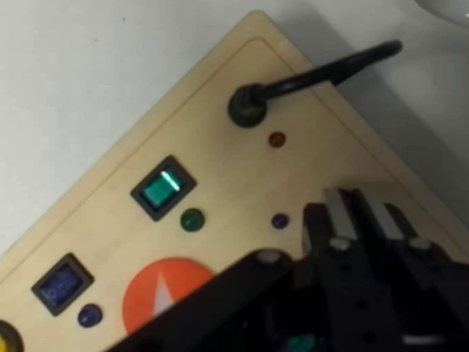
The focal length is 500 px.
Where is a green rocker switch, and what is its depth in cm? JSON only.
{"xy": [162, 187], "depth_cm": 18.1}
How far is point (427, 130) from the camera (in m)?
0.196
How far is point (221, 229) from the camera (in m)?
0.181
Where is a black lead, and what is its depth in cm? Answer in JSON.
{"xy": [327, 72], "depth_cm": 16.4}
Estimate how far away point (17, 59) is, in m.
0.216
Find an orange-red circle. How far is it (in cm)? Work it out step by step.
Pixel: (143, 294)
Endpoints: (122, 310), (196, 261)
Span in the image = sqrt((196 - 122)^2 + (310 - 261)^2) = 89 px
Real span ≈ 3.4 cm
Distance from the camera = focal length * real span / span in the image = 500 * 3.4 / 89 = 19.1 cm
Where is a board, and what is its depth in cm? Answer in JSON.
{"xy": [209, 159], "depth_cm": 17.9}
